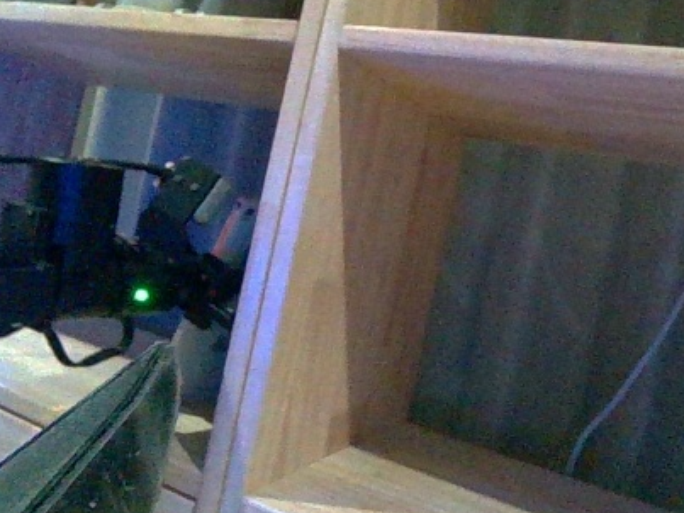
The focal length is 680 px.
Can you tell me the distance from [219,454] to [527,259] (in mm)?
458

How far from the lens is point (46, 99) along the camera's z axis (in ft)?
3.177

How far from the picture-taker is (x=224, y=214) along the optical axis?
0.538 meters

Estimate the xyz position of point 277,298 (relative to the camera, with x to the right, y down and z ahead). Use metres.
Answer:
(-0.044, 0.028, 0.473)

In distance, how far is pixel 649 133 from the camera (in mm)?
519

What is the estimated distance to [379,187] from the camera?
0.563 m

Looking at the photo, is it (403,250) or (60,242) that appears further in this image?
(403,250)

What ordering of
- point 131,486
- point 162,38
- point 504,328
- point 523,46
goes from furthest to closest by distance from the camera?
1. point 504,328
2. point 162,38
3. point 523,46
4. point 131,486

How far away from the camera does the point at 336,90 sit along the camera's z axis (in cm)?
47.1

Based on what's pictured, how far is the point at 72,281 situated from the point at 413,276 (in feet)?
1.091

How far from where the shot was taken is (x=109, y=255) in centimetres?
46.8

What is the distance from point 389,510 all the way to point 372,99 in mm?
310

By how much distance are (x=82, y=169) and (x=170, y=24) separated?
178 mm

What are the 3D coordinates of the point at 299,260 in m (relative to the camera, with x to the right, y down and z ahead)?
(-0.029, 0.002, 0.477)

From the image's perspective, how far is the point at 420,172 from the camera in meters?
0.633

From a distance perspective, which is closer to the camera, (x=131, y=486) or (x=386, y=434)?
(x=131, y=486)

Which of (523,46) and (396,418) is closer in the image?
(523,46)

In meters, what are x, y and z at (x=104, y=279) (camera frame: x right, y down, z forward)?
(-0.158, 0.015, 0.466)

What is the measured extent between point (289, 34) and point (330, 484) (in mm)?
343

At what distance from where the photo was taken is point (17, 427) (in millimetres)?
599

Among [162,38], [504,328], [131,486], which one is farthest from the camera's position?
[504,328]

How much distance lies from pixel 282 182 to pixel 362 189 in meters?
0.085

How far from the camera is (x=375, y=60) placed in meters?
0.479
